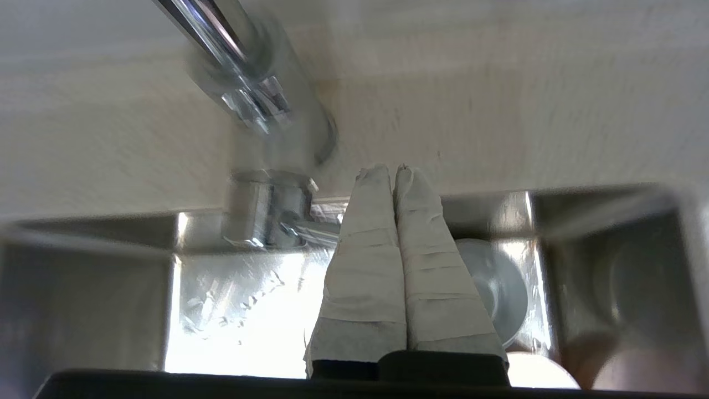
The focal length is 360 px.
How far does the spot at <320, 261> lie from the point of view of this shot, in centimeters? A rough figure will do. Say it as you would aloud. forty-seven centimetres
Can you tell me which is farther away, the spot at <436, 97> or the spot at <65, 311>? the spot at <65, 311>
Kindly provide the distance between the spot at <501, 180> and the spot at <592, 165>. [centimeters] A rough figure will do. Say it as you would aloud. six centimetres
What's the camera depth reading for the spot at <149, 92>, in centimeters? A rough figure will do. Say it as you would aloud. twenty-eight centimetres
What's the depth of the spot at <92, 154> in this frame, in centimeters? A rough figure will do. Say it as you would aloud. twenty-eight centimetres
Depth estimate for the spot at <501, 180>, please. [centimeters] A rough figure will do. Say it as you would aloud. twenty-five centimetres
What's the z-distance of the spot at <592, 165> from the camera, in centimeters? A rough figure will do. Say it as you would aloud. twenty-four centimetres
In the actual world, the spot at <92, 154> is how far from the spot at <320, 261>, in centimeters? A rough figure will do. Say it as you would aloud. twenty-seven centimetres
